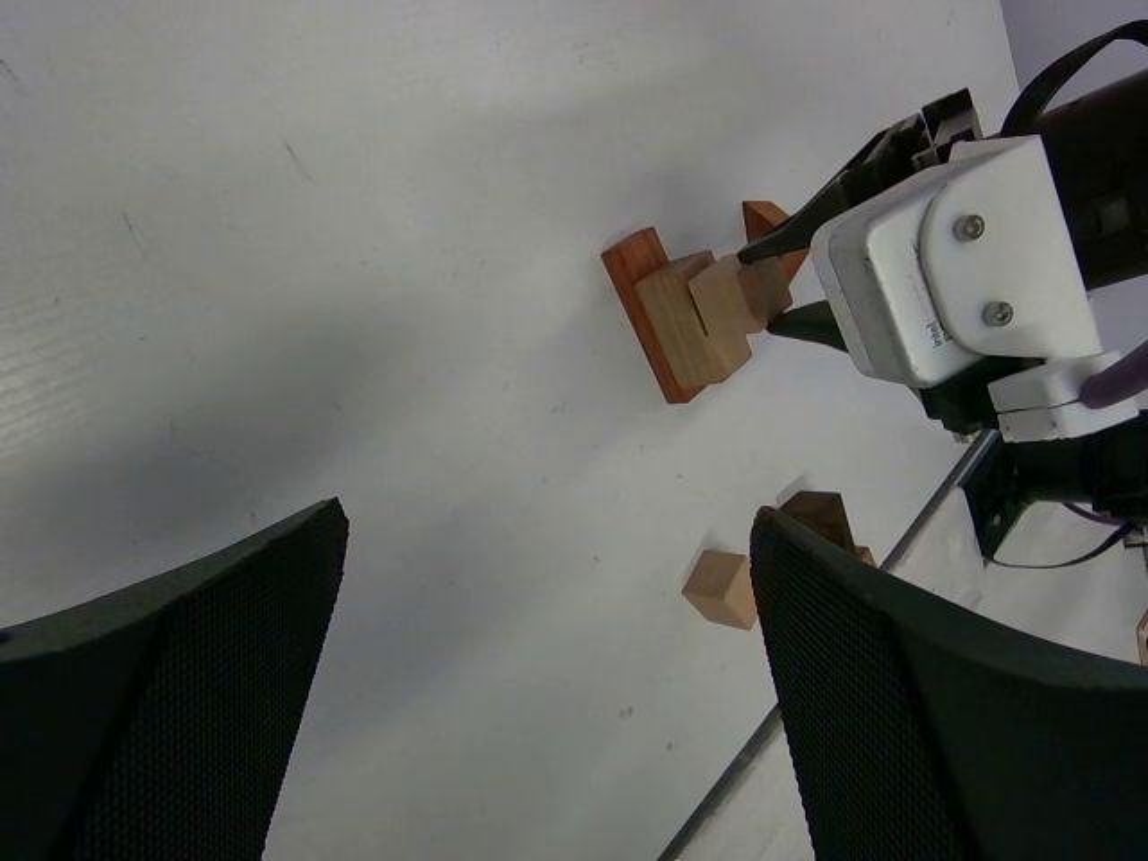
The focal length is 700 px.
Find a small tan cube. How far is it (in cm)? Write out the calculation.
Location: (720, 587)
Opposite edges: (717, 622), (728, 553)
Size in the image = √((728 − 717)² + (622 − 553)²) = 70 px
True size ≈ 3.9 cm
Distance from the camera = focal length × true size ÷ size in the image = 700 × 3.9 ÷ 70 = 39.0 cm
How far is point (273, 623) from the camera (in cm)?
11.7
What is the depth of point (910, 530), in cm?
55.1
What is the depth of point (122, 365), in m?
0.229
